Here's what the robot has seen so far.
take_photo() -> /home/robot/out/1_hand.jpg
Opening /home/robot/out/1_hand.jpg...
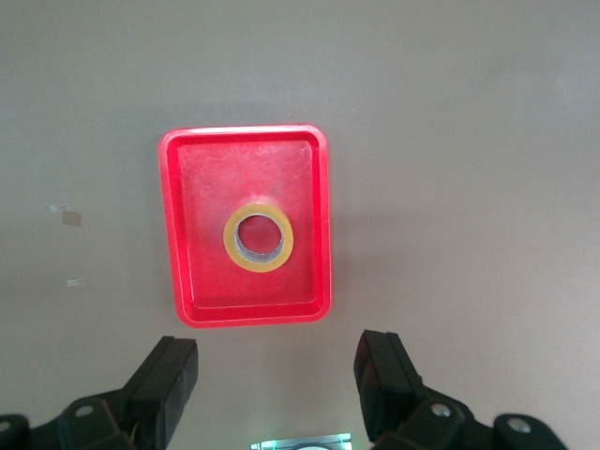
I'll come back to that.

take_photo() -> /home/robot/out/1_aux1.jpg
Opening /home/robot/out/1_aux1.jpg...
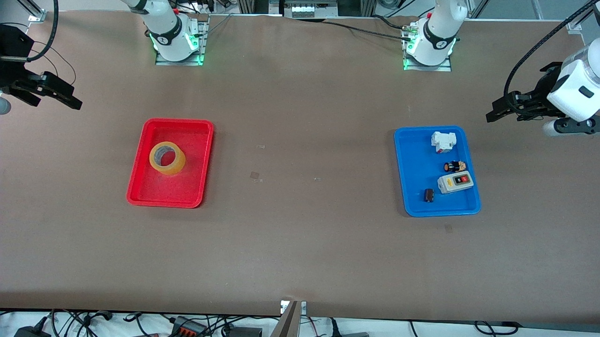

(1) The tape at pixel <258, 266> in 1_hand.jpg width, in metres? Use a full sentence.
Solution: In reality, the tape at pixel <258, 266> in 1_hand.jpg is 0.111 m wide.
